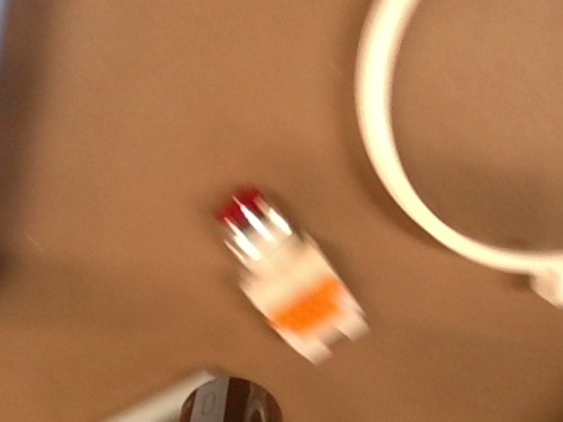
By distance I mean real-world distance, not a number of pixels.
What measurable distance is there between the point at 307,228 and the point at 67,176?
114 mm

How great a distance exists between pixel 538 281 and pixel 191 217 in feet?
0.55

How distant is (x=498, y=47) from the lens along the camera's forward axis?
273mm

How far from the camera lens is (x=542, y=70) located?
27.7 cm

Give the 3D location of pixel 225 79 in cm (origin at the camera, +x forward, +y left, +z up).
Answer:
(26.9, 2.5, 5.7)

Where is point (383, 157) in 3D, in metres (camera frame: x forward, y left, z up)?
(0.260, -0.043, 0.022)

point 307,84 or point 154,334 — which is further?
point 154,334

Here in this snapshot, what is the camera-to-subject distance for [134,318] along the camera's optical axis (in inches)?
11.48

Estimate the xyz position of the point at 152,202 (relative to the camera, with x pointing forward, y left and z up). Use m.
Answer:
(0.279, 0.060, 0.004)

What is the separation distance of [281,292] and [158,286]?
65 mm

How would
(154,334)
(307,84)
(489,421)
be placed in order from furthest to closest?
(489,421), (154,334), (307,84)

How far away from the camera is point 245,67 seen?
26.8 centimetres

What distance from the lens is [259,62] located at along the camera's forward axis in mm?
268

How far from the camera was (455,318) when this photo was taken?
0.30 m

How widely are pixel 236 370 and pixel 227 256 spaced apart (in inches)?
2.39

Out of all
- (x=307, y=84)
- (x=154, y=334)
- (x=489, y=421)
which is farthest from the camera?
(x=489, y=421)

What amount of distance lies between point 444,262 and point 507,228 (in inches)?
1.34

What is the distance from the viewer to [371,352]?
0.30 meters

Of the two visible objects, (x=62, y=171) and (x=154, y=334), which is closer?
(x=62, y=171)

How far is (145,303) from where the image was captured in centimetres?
29.0

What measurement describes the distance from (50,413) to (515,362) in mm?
243

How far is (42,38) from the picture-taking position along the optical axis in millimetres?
260

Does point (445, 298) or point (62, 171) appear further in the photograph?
point (445, 298)
